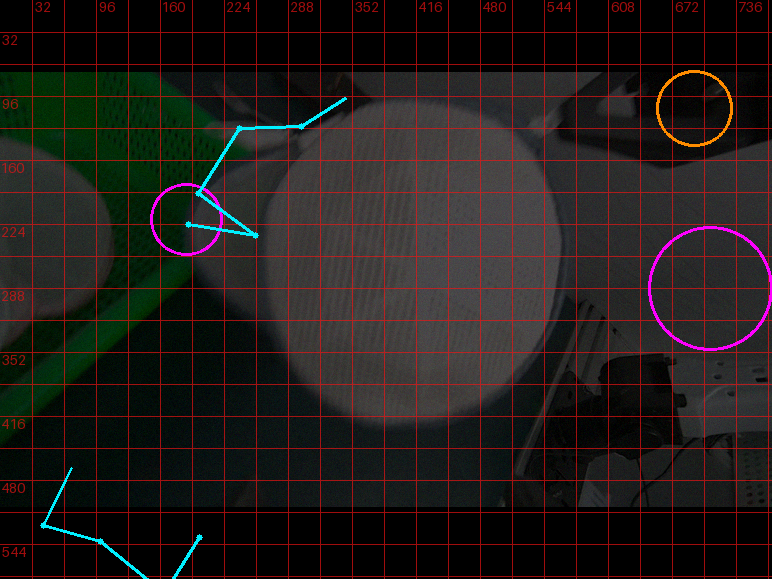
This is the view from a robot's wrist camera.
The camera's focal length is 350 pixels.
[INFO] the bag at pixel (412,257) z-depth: 143 millimetres
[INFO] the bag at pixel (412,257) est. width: 137 millimetres
